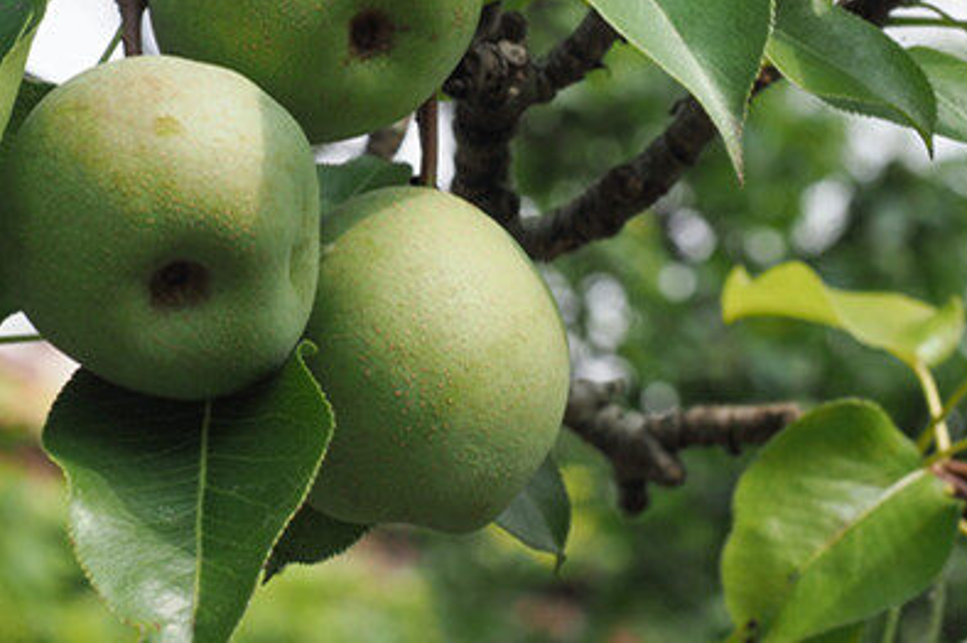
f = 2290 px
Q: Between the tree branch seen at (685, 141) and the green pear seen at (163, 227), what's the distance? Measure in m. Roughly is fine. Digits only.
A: 0.19
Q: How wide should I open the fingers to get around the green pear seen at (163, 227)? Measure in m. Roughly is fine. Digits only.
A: 0.06
